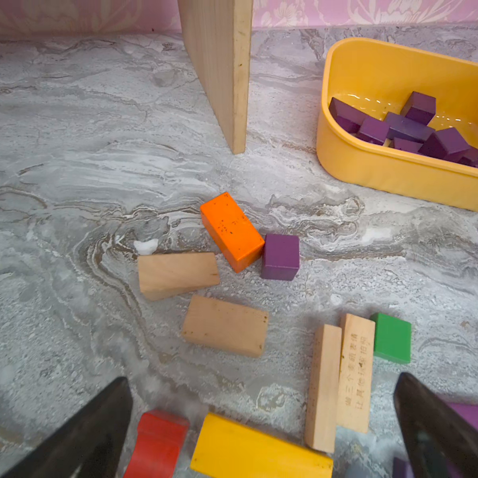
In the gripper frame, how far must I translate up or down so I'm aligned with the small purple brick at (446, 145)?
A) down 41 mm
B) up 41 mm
B

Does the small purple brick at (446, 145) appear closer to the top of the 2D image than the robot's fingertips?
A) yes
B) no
A

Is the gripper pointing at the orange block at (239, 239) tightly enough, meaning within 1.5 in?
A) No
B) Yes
B

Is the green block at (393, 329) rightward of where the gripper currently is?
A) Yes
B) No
A

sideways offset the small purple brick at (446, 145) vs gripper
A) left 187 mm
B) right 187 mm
B

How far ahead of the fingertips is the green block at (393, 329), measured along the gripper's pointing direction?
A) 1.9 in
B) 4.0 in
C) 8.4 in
B

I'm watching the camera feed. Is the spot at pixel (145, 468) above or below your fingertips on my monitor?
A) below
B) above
A

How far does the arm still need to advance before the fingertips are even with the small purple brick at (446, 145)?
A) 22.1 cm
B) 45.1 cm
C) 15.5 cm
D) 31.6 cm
A

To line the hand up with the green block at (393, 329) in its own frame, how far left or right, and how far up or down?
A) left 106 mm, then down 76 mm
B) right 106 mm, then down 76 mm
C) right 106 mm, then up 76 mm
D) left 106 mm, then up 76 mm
B

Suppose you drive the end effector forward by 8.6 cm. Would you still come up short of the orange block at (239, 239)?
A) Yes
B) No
A

